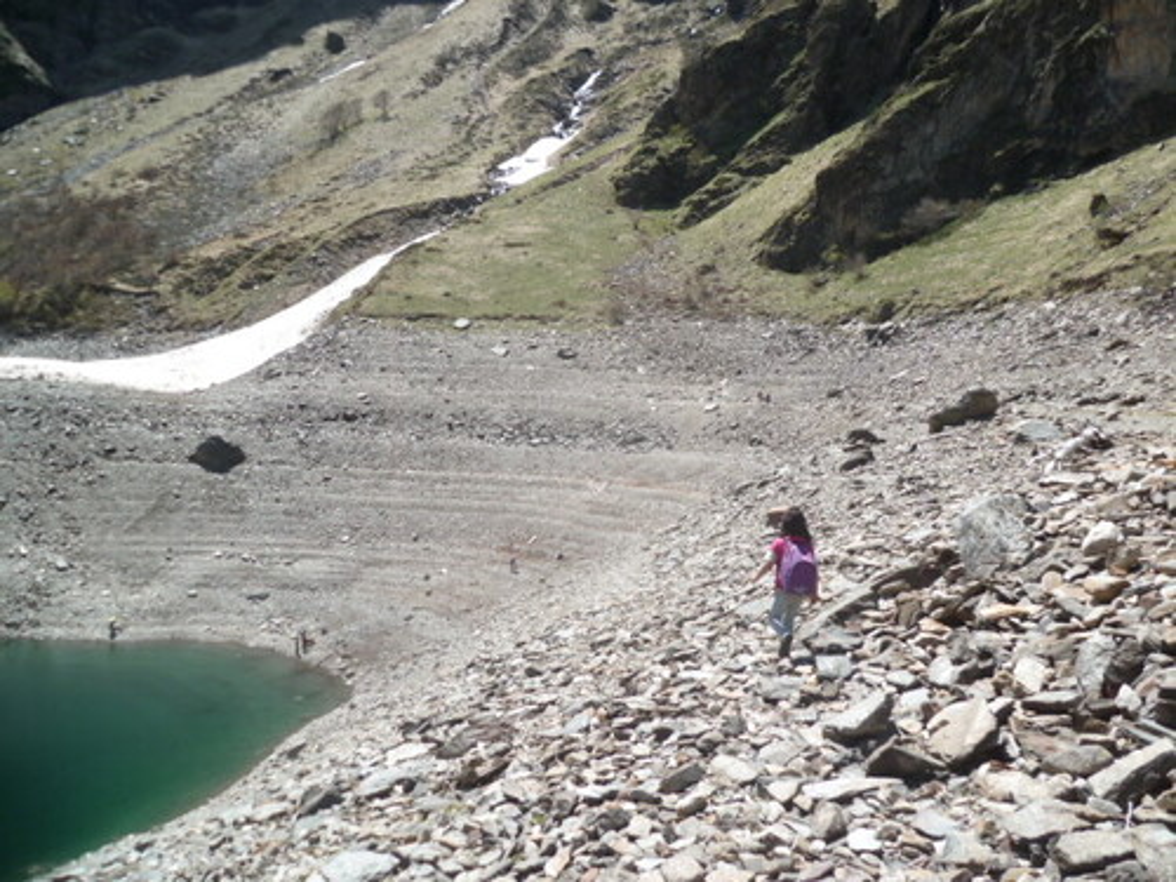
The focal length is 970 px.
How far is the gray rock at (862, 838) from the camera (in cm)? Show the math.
Edge pixels: (845, 841), (882, 841)
Real span ≈ 31.6 cm
Span in pixels = 882 - 845 = 37 px
Depth = focal length * real span / span in pixels = 970 * 31.6 / 37 = 828.4 cm
